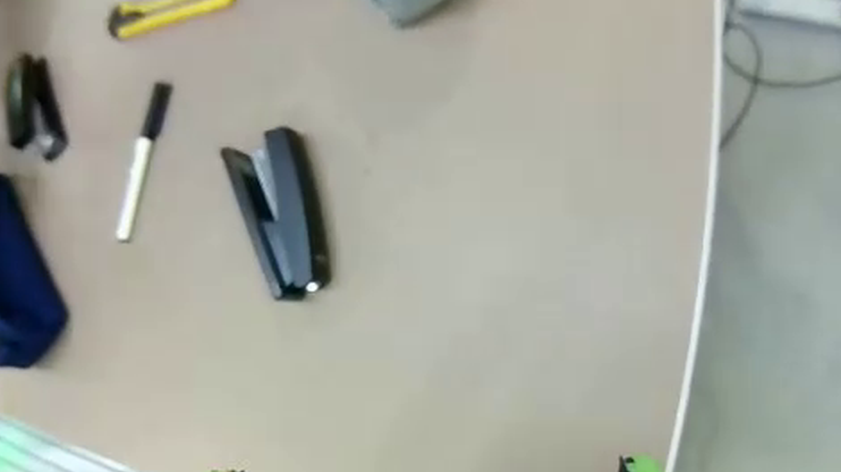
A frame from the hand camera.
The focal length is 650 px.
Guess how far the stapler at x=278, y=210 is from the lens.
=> around 433 millimetres
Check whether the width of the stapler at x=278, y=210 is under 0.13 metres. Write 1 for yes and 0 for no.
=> 1
